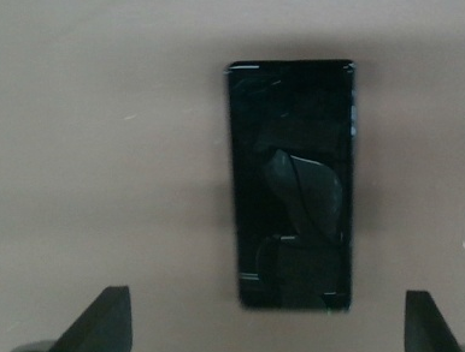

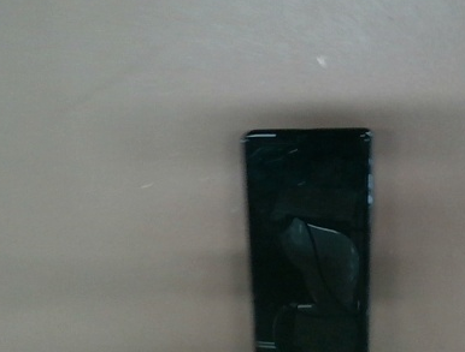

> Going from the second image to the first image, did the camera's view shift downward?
yes
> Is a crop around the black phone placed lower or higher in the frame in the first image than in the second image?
higher
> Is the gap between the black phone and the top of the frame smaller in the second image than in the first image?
no
